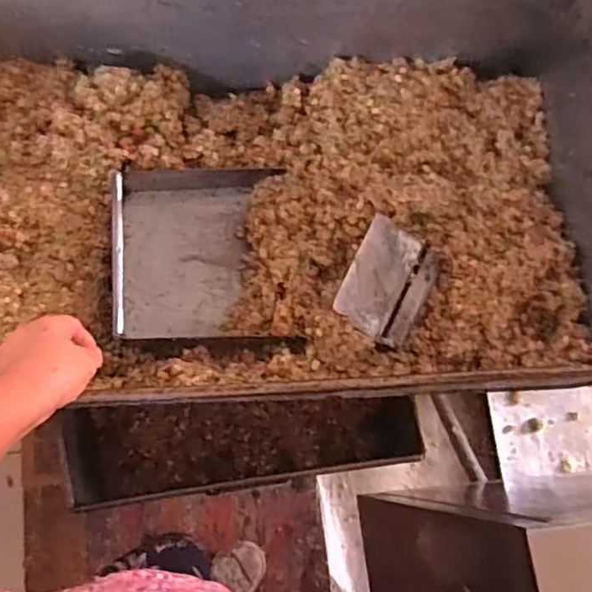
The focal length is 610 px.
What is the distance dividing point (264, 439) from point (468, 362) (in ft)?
1.038

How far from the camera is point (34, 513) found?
55.30 inches

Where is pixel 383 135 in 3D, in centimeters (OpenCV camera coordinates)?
(10.4, -20.3, 80.2)

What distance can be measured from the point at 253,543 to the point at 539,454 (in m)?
0.740

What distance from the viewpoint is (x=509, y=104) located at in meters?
0.815

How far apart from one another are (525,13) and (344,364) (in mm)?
459

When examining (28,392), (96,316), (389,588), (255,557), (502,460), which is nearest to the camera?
(28,392)

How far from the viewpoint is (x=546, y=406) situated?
1603 millimetres

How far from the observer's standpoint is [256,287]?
2.467 ft

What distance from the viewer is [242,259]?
2.519ft

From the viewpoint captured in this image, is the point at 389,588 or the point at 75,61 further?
the point at 389,588

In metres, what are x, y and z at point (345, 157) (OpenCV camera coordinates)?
(0.054, -0.168, 0.760)

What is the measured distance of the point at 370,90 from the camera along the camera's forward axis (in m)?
0.802

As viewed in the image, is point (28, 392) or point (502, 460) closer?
point (28, 392)

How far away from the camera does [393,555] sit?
1.084 metres

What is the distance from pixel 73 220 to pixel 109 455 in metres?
0.368

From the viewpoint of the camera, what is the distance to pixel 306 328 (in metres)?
0.708

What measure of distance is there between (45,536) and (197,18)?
4.082ft

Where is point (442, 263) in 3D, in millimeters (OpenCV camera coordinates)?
(167, -38, 755)

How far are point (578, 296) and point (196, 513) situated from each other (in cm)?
92.0

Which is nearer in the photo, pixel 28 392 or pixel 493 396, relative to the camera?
pixel 28 392

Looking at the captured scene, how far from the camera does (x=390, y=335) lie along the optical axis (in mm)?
700

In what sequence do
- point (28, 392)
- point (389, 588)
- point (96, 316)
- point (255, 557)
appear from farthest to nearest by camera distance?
point (255, 557), point (389, 588), point (96, 316), point (28, 392)
